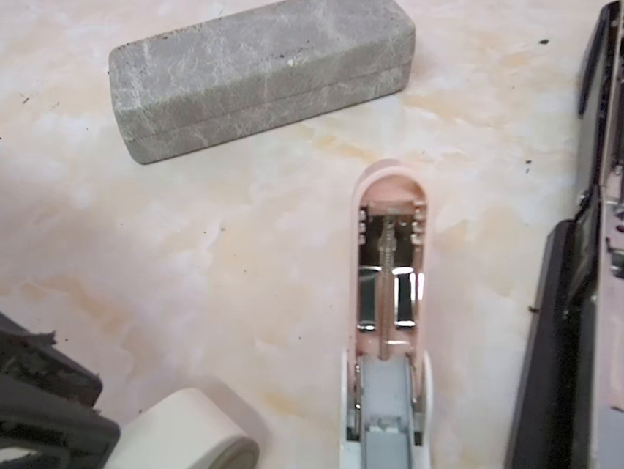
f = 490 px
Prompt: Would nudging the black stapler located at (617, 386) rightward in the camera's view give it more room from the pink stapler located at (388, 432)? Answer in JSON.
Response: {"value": "yes"}

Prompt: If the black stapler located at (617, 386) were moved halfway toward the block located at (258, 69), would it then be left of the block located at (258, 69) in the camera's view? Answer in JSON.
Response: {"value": "no"}

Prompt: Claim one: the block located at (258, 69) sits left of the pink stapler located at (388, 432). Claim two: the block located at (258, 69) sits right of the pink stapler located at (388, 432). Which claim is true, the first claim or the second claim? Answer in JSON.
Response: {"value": "the first claim"}

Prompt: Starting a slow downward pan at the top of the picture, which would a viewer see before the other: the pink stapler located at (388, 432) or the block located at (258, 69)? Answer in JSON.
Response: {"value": "the block"}

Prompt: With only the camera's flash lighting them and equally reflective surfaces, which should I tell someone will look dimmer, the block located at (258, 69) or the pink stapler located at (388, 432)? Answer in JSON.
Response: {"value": "the block"}

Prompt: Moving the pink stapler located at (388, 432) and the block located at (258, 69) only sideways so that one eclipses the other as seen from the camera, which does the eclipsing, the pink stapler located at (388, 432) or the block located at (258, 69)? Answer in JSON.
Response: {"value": "the pink stapler"}

